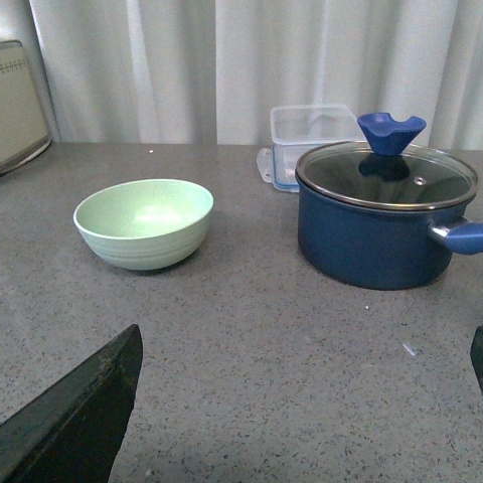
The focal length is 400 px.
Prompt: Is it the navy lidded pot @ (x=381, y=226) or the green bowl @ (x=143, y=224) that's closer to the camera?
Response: The navy lidded pot.

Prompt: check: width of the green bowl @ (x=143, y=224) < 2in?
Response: Nope.

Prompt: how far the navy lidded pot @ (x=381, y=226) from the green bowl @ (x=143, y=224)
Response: Approx. 0.260m.

